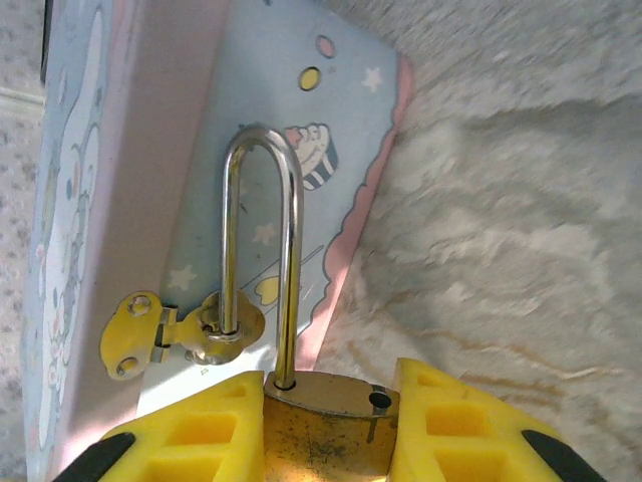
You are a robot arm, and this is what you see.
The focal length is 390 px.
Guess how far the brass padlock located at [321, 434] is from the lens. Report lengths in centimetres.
Roughly 7.3 cm.
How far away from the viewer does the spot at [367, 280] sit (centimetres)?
It's 12.2 cm away.
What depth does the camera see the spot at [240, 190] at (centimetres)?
It's 8.7 cm away.
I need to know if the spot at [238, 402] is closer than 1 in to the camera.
no
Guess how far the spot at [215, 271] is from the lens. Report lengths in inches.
Approximately 3.6 in.
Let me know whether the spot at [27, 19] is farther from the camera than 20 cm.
yes
